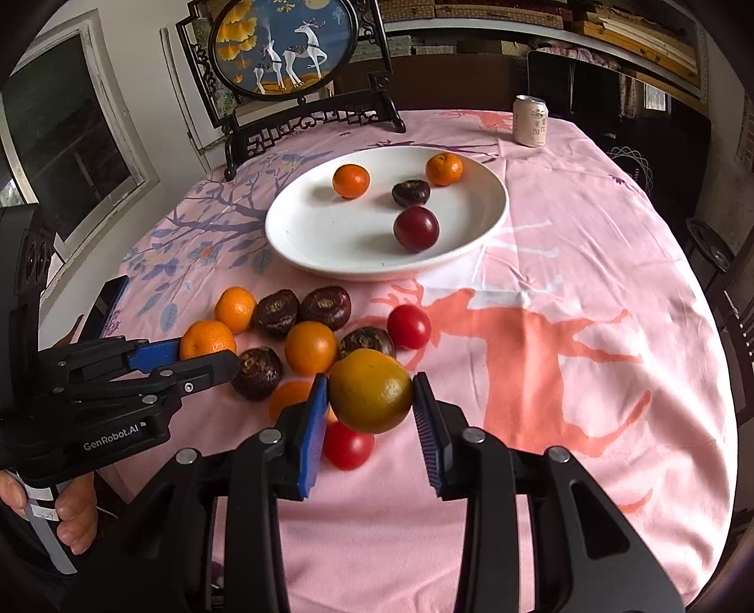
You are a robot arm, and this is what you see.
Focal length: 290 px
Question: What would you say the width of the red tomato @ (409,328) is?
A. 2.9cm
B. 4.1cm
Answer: A

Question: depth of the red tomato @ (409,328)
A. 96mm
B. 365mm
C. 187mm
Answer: C

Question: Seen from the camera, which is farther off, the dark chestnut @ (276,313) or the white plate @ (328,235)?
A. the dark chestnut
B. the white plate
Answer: B

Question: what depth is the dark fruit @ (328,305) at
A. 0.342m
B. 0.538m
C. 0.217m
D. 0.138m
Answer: C

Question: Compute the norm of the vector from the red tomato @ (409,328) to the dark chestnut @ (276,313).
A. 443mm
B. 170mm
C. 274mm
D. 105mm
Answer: D

